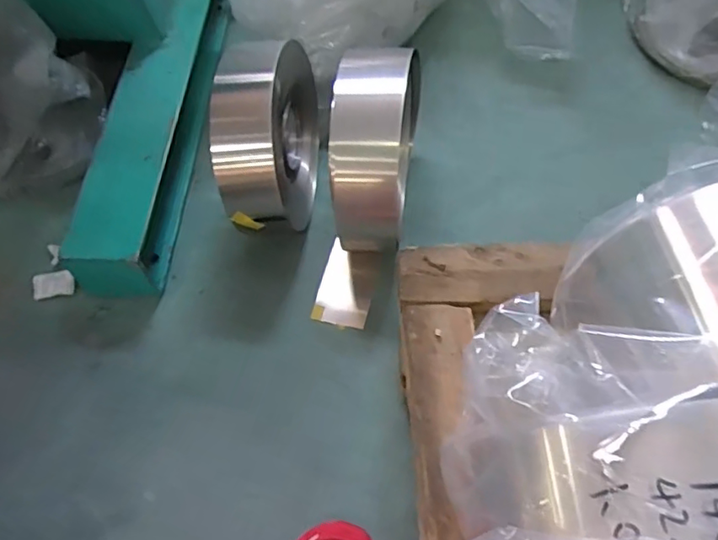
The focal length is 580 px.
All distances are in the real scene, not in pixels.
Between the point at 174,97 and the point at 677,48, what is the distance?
2.691 ft

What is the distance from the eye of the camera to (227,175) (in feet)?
2.24

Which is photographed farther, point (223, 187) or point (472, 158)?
point (472, 158)

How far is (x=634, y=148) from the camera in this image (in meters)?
0.92

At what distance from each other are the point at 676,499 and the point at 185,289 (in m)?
0.63

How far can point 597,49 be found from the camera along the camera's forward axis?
102.1 centimetres

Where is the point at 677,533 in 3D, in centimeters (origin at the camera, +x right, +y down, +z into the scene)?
(16.2, 13.4, 29.5)

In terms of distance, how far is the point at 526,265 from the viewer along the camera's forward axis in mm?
598

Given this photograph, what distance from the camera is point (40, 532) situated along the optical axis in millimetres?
633

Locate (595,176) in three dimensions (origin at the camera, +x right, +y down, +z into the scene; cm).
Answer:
(36.9, -14.5, 90.2)

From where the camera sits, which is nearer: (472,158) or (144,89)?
(144,89)

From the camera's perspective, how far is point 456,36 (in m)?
1.05

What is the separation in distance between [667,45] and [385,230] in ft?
2.15

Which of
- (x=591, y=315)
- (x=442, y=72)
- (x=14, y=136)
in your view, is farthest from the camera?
(x=442, y=72)

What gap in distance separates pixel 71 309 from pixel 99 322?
0.136 ft

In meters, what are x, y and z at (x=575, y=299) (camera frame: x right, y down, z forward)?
(0.195, 0.026, 0.522)

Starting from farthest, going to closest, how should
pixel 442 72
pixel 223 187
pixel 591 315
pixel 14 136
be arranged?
pixel 442 72
pixel 14 136
pixel 223 187
pixel 591 315

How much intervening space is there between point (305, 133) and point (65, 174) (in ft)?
1.11

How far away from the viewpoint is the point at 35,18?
0.77 metres

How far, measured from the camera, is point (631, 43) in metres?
1.03

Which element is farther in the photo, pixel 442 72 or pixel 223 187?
pixel 442 72

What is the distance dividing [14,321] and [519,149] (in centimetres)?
77.9

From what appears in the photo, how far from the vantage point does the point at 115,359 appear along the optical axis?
735 millimetres
